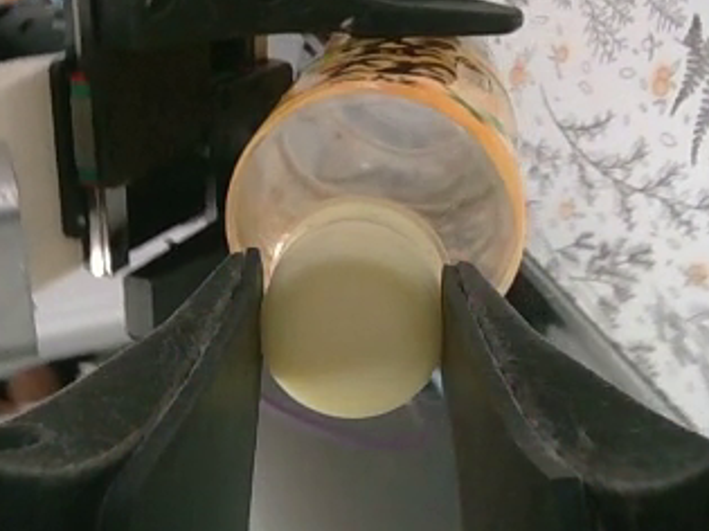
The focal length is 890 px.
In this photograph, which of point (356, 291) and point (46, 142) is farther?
point (46, 142)

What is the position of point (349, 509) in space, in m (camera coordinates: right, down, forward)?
(-0.003, 0.197, 0.750)

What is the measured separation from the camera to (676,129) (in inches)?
16.64

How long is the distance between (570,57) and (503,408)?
435mm

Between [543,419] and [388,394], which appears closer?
[543,419]

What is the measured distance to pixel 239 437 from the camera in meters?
0.121

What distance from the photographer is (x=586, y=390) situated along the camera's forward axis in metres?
0.090

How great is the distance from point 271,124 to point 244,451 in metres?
0.078

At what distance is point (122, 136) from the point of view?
23.2 cm

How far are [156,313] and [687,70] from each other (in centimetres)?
29.5

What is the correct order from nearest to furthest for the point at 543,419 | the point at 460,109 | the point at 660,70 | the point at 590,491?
the point at 590,491
the point at 543,419
the point at 460,109
the point at 660,70

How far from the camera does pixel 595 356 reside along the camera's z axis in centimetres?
48.4

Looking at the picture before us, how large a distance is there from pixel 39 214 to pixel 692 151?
1.012 ft

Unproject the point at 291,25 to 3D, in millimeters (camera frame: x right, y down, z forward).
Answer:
(-17, -65, 234)

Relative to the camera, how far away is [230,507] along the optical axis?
0.374 feet

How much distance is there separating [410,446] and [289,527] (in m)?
0.253

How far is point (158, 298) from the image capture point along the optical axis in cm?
23.9

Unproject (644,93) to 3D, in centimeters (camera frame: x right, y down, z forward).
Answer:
(14.7, -8.7, 43.9)

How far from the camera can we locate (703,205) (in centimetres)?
41.2

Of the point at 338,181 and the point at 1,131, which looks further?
the point at 1,131

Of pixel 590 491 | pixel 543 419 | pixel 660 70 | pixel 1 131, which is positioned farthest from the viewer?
pixel 660 70

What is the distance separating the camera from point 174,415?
0.083 m

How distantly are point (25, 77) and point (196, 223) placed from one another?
73 millimetres
